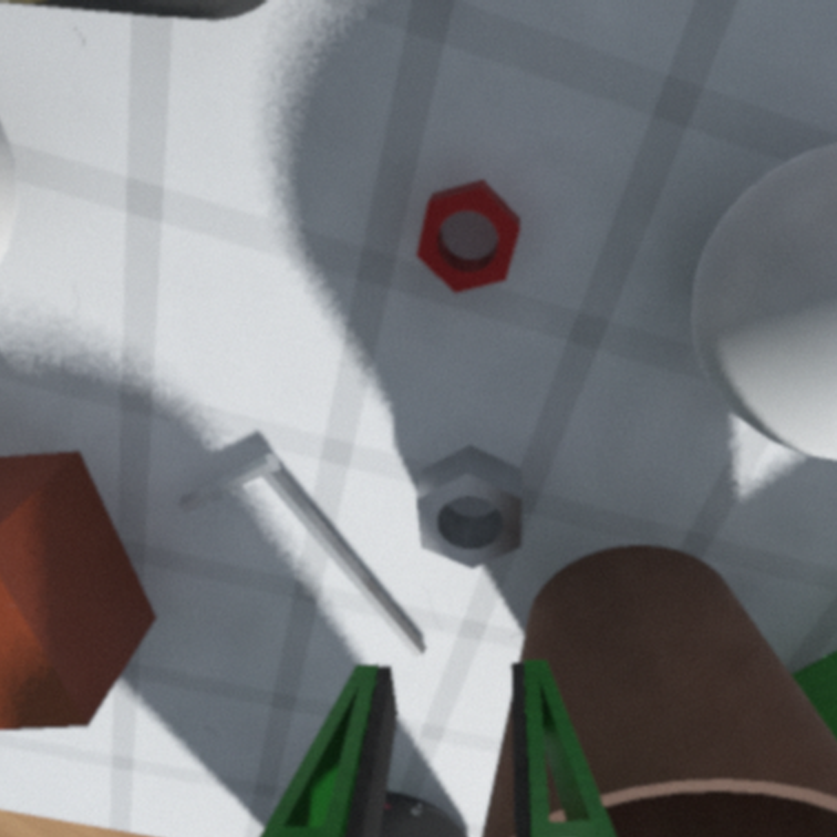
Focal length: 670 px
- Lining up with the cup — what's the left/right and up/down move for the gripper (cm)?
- right 4.3 cm, down 1.6 cm
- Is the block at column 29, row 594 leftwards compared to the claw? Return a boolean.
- true
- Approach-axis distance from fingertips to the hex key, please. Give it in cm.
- ~6.7 cm
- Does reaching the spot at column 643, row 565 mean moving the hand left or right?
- right
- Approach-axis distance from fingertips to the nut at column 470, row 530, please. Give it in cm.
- ~6.5 cm
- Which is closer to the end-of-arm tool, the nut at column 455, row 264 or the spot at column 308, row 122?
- the nut at column 455, row 264
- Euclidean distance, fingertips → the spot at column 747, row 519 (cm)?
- ~10.3 cm
